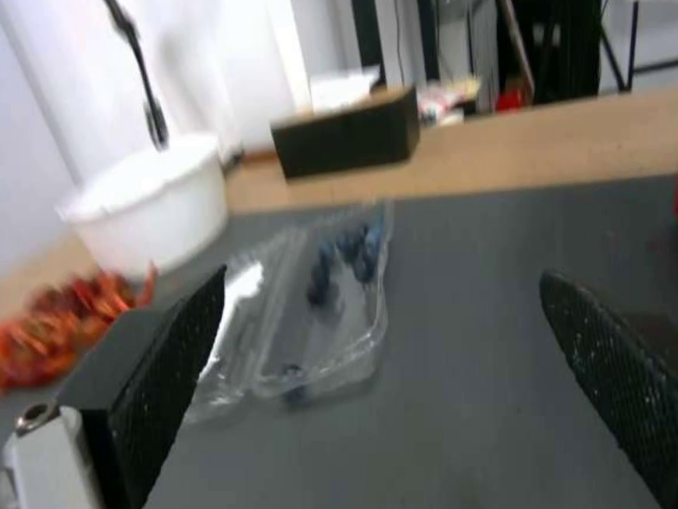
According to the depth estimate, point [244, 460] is 24.9 cm from the camera.
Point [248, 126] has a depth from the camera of 82.7 cm.
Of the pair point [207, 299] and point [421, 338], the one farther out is point [421, 338].
